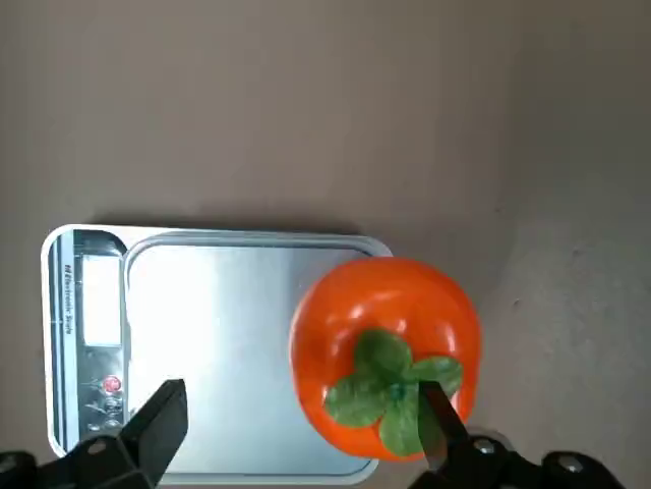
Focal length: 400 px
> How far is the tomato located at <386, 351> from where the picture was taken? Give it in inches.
6.0
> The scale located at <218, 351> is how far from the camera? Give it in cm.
22.2
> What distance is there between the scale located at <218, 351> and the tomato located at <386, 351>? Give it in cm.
11.1
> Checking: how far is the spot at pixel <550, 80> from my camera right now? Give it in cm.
24.1
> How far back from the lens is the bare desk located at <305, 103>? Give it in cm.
23.6
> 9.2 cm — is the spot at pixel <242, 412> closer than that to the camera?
No.
